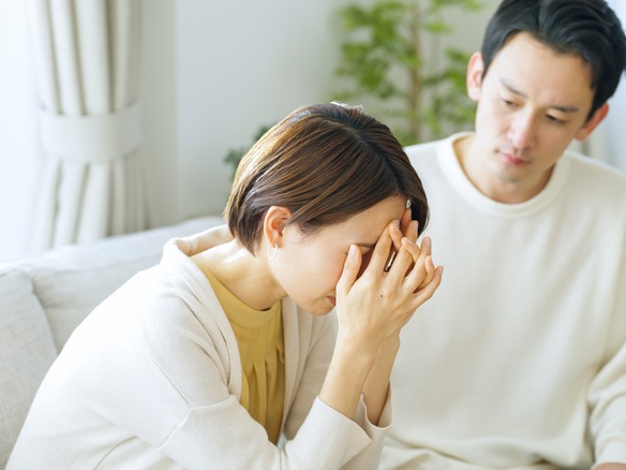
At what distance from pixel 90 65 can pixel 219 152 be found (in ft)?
2.15

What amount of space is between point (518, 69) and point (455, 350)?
58 cm

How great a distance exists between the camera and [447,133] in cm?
353

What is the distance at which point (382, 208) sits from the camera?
1280 mm

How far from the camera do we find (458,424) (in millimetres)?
1834

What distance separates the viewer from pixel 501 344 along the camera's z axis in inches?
72.6

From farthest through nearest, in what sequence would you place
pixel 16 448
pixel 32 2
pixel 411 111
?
pixel 411 111 → pixel 32 2 → pixel 16 448

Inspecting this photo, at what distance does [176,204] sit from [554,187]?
127 cm

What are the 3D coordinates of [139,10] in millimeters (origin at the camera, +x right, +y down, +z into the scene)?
(-468, -608, 2445)

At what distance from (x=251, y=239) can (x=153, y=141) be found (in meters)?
1.40

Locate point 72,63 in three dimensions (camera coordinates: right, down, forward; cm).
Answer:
(-59, -42, 222)

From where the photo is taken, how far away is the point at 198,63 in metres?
2.70

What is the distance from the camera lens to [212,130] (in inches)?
110

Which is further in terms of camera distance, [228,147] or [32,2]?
[228,147]

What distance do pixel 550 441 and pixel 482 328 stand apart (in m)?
0.27

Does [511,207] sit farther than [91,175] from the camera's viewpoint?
No

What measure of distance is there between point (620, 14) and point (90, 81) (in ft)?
6.09

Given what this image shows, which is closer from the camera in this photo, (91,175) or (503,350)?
(503,350)

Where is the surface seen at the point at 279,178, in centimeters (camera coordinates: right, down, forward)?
(-5, -8, 126)

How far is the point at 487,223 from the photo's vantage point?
1856 mm

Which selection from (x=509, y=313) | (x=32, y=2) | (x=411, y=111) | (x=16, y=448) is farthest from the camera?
(x=411, y=111)

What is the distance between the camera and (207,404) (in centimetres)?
124

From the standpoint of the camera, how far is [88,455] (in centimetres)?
133
